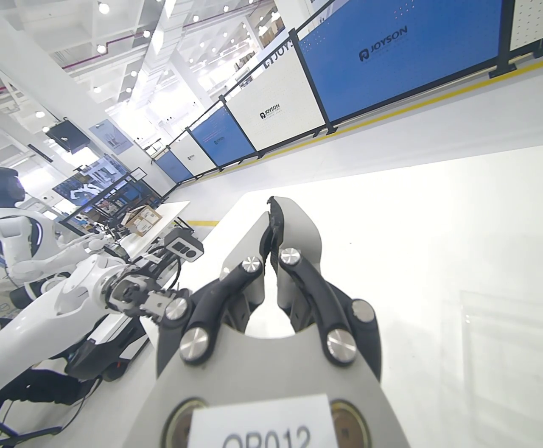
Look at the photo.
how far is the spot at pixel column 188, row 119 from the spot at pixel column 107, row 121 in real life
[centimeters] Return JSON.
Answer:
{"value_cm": 196}
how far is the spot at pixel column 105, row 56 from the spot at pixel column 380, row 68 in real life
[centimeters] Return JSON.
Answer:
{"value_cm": 616}
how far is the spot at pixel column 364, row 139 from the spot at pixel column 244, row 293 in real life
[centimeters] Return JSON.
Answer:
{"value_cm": 214}
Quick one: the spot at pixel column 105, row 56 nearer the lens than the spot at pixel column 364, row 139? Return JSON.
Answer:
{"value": false}
